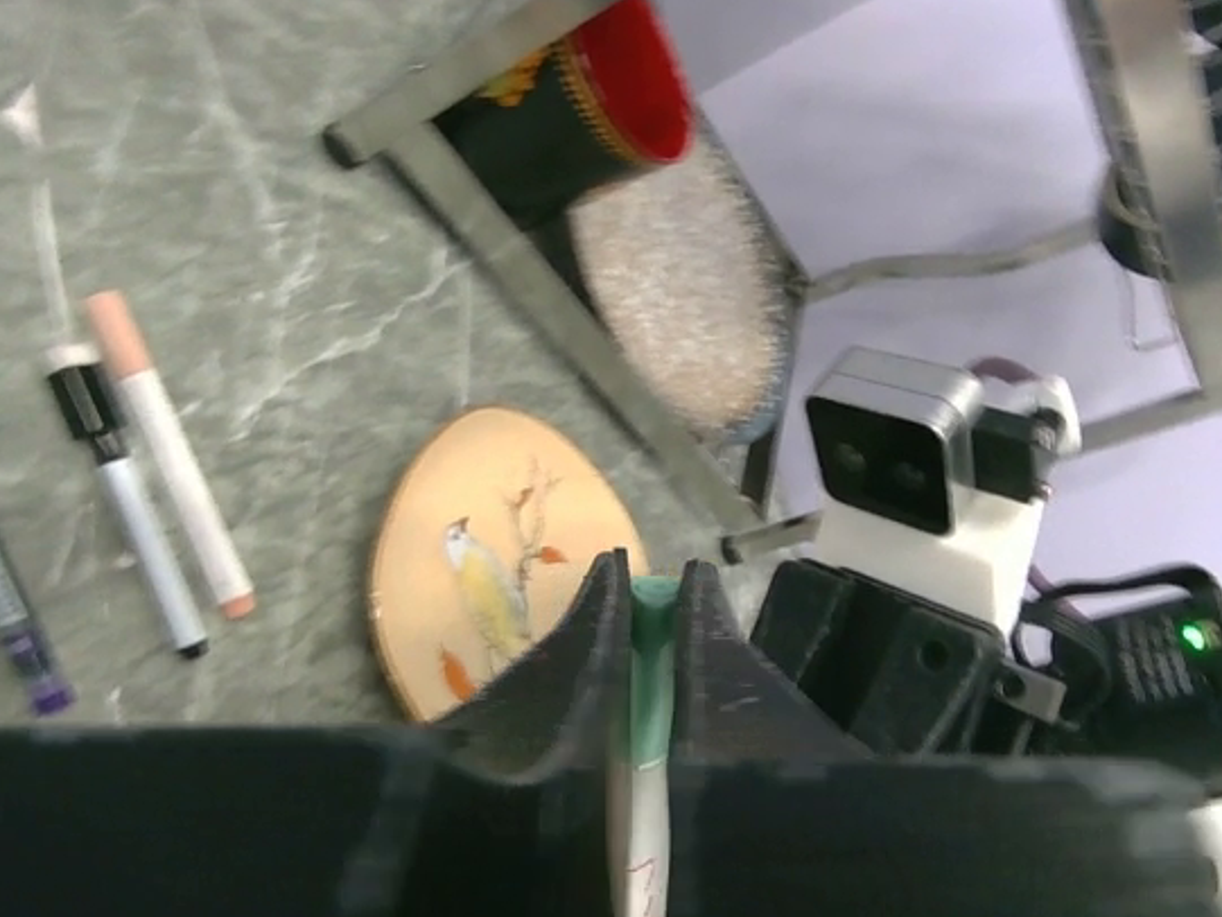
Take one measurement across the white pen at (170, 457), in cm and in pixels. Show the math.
True size ≈ 12.3 cm
Endpoints: (98, 294), (242, 616)
Apparent size = √((242 − 98)² + (616 − 294)²) = 353 px
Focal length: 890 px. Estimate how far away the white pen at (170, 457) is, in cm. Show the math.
Depth = focal length × true size / apparent size = 890 × 12.3 / 353 = 31.0 cm
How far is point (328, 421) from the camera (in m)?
0.385
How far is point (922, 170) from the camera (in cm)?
81.5
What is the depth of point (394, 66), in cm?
49.7
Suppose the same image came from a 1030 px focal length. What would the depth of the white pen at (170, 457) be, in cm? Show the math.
Depth = focal length × true size / apparent size = 1030 × 12.3 / 353 = 35.9 cm
